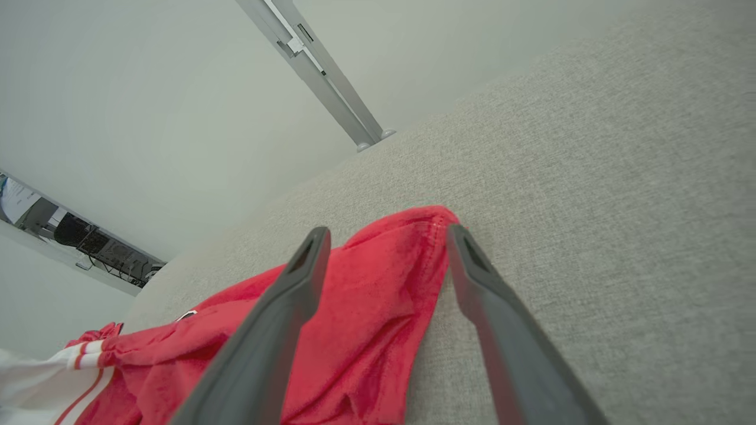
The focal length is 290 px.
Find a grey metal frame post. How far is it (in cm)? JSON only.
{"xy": [274, 15], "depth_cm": 52.7}
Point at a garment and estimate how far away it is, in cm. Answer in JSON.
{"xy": [361, 335], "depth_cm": 13.9}
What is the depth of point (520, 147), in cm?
20.5
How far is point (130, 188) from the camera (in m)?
0.867
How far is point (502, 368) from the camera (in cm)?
6.3
